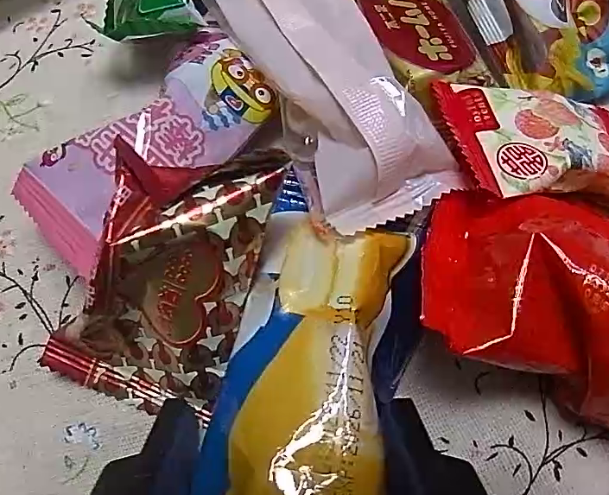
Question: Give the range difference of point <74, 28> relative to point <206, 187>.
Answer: 3 in.

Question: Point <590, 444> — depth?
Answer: 5 in.

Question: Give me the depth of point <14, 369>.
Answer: 5 in.

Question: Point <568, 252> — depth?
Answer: 4 in.

